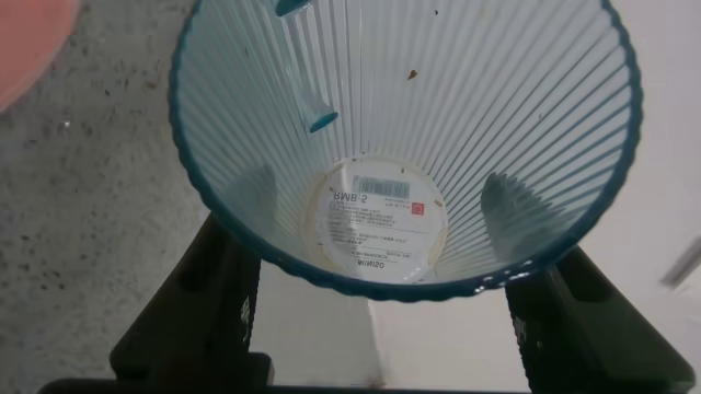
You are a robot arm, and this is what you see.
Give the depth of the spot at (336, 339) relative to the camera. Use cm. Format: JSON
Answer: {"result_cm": 56.6}
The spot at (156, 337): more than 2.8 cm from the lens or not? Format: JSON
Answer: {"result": true}
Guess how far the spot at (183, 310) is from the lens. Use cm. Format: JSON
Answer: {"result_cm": 7.2}
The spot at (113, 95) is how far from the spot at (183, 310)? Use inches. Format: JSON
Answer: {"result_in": 6.2}
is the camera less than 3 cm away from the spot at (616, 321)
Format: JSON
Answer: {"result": false}
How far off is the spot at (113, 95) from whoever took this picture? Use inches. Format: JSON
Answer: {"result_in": 7.1}
